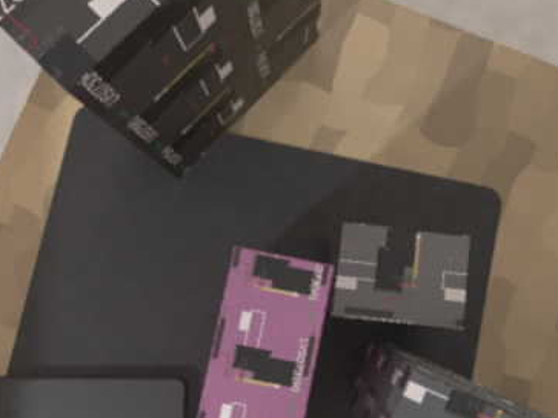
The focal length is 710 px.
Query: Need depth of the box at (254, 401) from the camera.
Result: 42.6 cm
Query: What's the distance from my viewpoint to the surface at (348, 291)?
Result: 49.4 cm
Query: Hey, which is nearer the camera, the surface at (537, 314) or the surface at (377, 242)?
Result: the surface at (377, 242)
